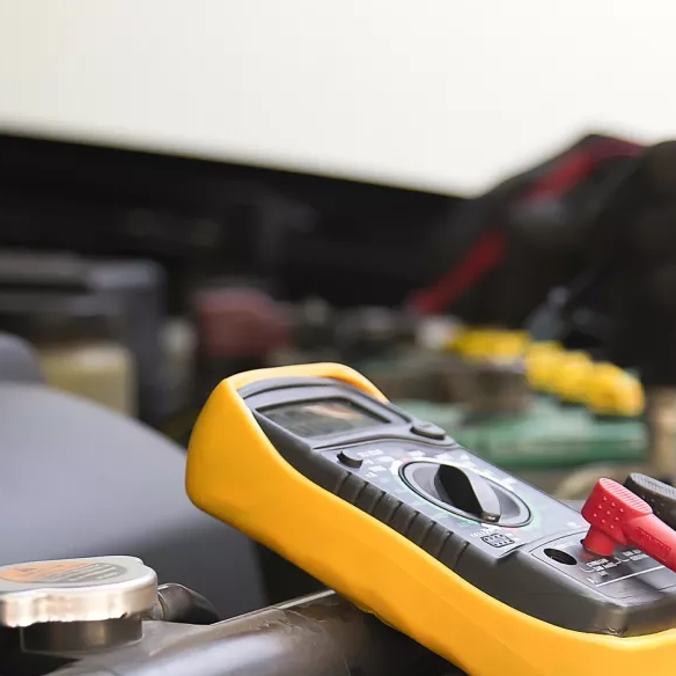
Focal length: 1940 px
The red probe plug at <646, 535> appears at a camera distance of 44.2 cm.
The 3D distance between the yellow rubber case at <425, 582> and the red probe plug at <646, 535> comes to 5.4 cm.
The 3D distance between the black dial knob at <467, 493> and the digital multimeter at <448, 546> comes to 3.0 cm.
